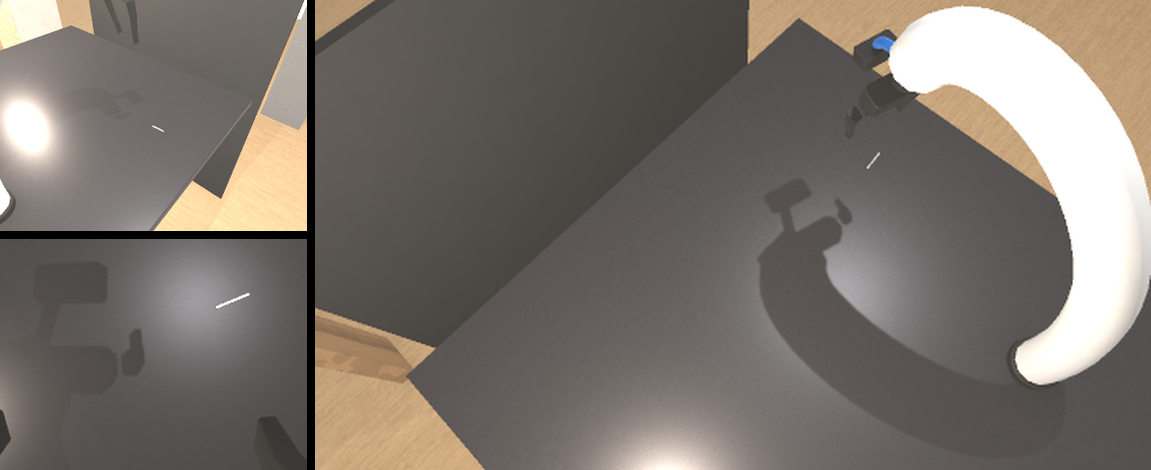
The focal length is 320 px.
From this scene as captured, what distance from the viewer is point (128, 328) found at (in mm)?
369

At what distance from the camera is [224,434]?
394mm

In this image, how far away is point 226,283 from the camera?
0.359 m

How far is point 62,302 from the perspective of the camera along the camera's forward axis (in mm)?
363

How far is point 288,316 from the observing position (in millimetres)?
367

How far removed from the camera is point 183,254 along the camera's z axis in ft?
1.159

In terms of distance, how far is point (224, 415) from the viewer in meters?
0.390
